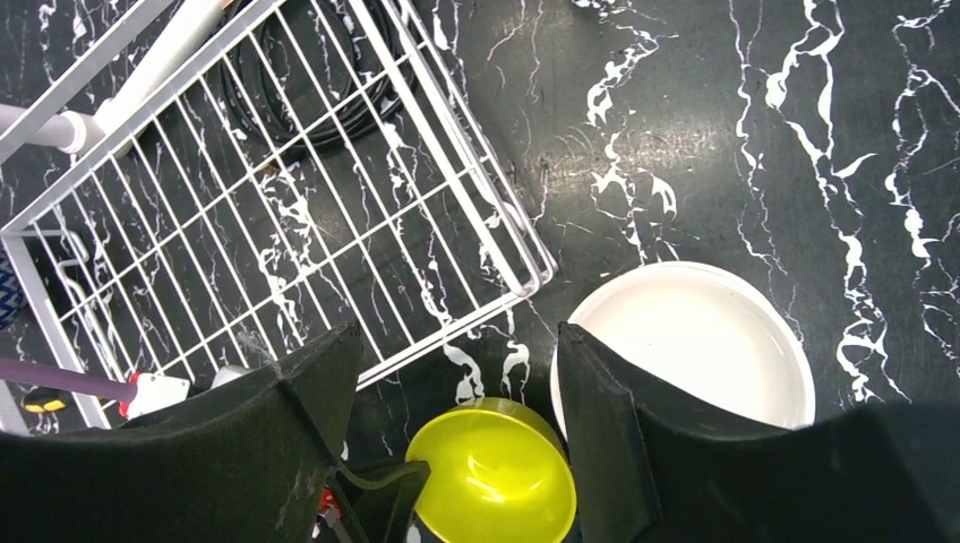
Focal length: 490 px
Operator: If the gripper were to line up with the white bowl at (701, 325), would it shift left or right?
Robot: right
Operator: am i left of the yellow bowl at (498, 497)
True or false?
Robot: true
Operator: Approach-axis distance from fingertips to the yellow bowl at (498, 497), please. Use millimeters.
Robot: 23 millimeters
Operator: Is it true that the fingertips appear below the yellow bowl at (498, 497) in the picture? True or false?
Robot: false
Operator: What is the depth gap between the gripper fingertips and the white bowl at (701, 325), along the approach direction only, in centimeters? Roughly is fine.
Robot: 6 centimeters
